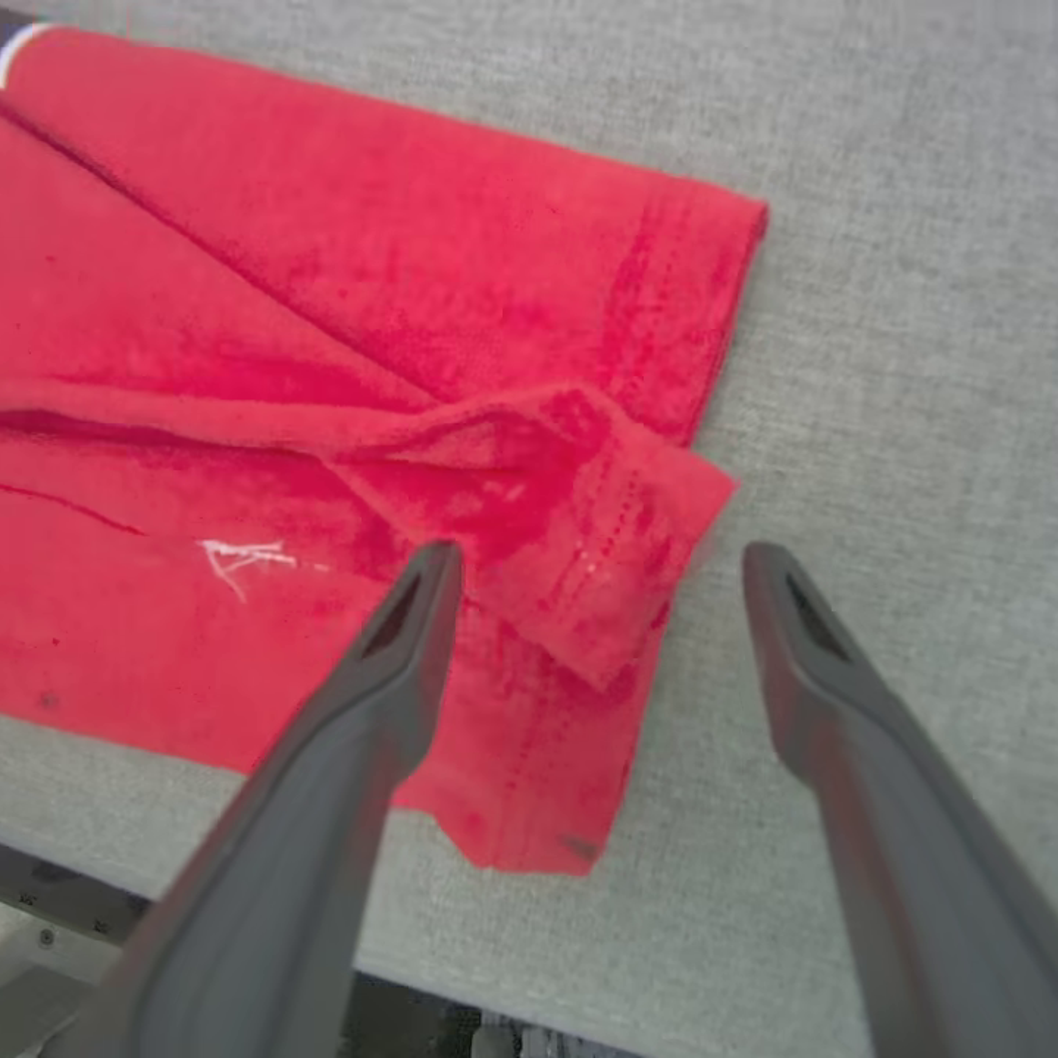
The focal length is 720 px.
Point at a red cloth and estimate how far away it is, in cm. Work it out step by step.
Position in the image: (149, 328)
Opposite edges: (71, 731), (243, 68)
Size in pixels = √((243 − 71)² + (731 − 68)²) = 685 px
True size ≈ 13.5 cm
Distance = focal length × true size / size in pixels = 720 × 13.5 / 685 = 14.2 cm
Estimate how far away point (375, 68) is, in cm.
14.2
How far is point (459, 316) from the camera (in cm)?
13.3
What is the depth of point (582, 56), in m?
0.139
